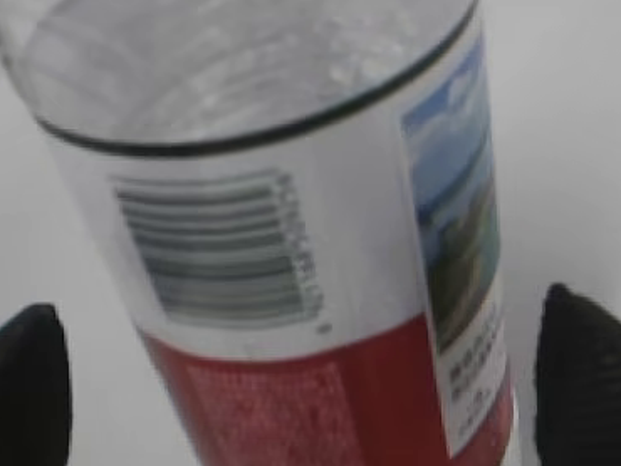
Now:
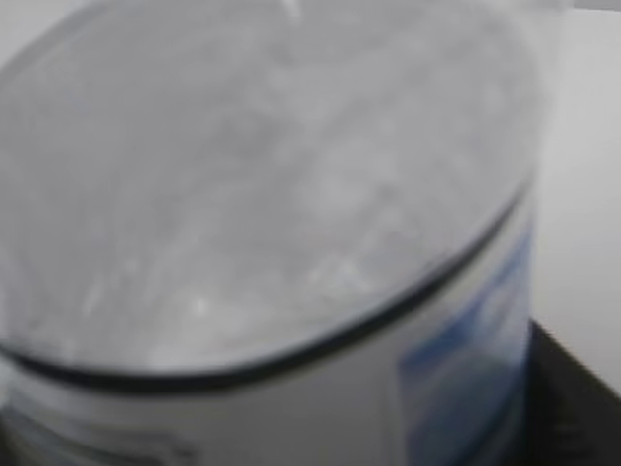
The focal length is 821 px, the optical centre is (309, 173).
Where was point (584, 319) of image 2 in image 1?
[542, 196]
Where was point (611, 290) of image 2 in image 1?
[564, 173]
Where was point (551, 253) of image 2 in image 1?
[513, 148]
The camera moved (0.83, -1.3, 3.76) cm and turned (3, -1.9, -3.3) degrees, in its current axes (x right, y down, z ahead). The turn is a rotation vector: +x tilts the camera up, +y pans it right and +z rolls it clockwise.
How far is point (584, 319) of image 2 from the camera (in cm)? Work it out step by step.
In image 1: (542, 196)
Lens distortion: small
Corrected for the turn = (542, 196) rotated by (-3, 1.9, 3.3) degrees = (570, 254)
Shift in y = 254 - 319 = -65 px
Pixels from centre = 254 - 173 = 81 px
Depth = (focal length * move down - pixels from centre * move ahead) / shift = (821 * (-1.3) - 81 * 3.76) / (-65) = (-1067.3 - 304.56) / (-65) = -1371.86 / (-65) = 21.1 cm
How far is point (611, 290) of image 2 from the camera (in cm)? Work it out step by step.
In image 1: (564, 173)
Lens distortion: small
Corrected for the turn = (564, 173) rotated by (-3, 1.9, 3.3) degrees = (593, 232)
Shift in y = 232 - 290 = -58 px
Pixels from centre = 232 - 173 = 59 px
Depth = (focal length * move down - pixels from centre * move ahead) / shift = (821 * (-1.3) - 59 * 3.76) / (-58) = (-1067.3 - 221.84) / (-58) = -1289.14 / (-58) = 22.2 cm
